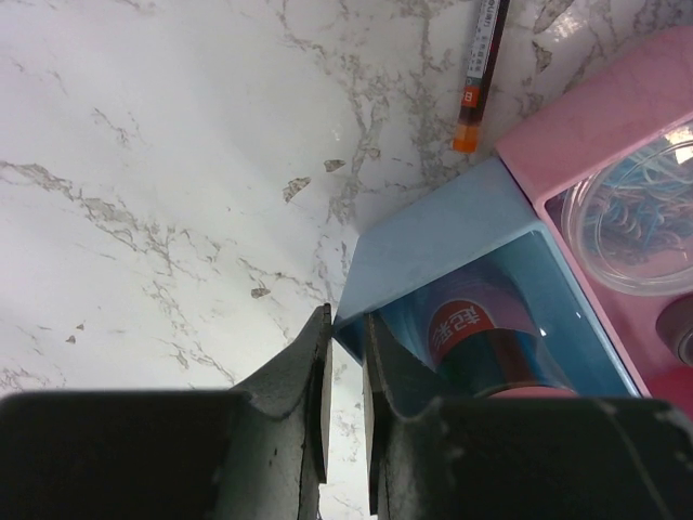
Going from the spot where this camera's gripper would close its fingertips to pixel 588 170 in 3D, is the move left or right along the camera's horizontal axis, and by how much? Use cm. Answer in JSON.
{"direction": "right", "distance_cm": 7.5}

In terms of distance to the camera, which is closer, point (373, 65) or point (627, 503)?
point (627, 503)

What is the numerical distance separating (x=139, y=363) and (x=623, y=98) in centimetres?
27.5

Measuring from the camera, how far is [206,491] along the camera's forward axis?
0.120 ft

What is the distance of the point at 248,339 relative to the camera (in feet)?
0.785

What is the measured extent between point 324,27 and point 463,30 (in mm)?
53

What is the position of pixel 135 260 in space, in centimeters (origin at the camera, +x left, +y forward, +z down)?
(11.3, 22.1, -0.1)

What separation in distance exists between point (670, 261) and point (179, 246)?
9.22 inches

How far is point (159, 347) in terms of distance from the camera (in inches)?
9.75

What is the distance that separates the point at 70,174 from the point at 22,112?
32 millimetres

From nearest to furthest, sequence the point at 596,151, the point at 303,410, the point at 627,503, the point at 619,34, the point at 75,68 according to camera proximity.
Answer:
the point at 627,503 < the point at 303,410 < the point at 596,151 < the point at 619,34 < the point at 75,68

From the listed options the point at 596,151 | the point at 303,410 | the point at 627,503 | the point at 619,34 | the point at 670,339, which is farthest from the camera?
the point at 670,339

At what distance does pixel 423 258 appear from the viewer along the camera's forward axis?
0.147m

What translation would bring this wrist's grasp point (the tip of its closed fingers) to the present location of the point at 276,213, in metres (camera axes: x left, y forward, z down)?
(0.034, 0.052, -0.041)

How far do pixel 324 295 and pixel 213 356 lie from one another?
0.081m

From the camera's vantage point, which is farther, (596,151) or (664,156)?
(664,156)

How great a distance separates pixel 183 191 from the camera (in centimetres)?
20.0

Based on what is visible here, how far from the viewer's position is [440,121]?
17.6 centimetres

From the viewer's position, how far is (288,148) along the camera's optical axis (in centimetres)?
18.6

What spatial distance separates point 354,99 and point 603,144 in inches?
3.68

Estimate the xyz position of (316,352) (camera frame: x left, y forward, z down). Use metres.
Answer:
(0.009, 0.102, 0.022)

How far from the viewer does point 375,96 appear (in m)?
0.173

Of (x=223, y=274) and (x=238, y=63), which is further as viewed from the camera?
(x=223, y=274)

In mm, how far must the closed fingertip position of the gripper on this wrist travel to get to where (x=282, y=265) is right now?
75

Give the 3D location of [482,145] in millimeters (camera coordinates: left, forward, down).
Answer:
(-55, 179, -49)

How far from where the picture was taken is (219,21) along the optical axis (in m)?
0.165

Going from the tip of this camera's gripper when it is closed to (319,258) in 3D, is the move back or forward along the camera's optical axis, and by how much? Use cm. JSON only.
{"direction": "forward", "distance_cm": 6.1}
